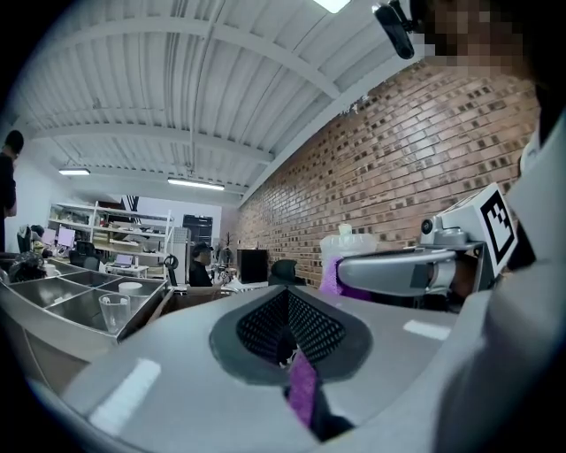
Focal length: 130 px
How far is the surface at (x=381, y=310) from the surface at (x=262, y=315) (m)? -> Roughly 0.073 meters
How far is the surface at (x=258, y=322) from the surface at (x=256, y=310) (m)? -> Roughly 0.010 meters
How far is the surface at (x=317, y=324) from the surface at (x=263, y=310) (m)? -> Roughly 0.035 meters
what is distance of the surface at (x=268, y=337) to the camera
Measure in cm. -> Roughly 7.5 centimeters
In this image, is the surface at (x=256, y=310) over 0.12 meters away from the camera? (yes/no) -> No
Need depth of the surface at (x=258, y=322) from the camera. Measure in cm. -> Roughly 6.9 centimeters
